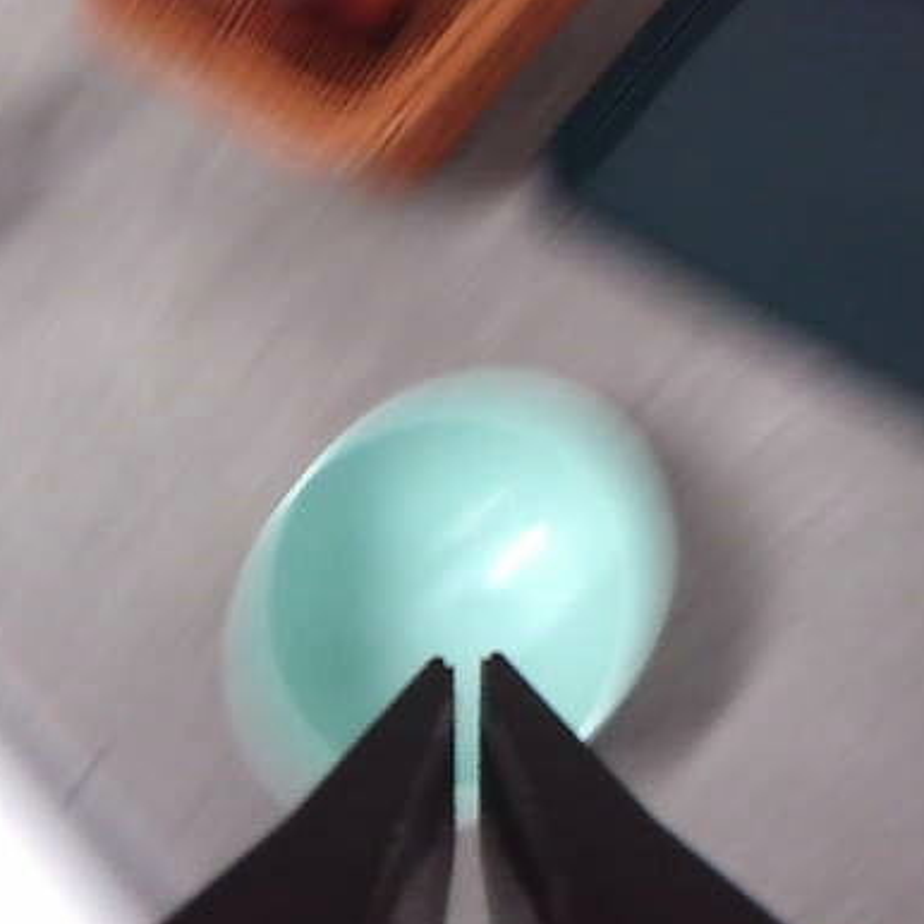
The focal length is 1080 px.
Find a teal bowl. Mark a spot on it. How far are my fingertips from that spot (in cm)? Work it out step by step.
Where the fingertips would meet: at (470, 691), depth ≈ 12.3 cm
Teal bowl: at (456, 582), depth ≈ 35.0 cm
Forward = object depth - fingertip depth = 35.0 - 12.3 = 22.7 cm
Right of the fingertips ≈ -0.3 cm
Down from the fingertips ≈ 1.9 cm
Total distance = √(forward² + right² + down²) = √(22.7² + (-0.3)² + 1.9²) = 22.8 cm
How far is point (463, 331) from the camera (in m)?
0.405
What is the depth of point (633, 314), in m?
0.388
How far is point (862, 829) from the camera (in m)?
0.295
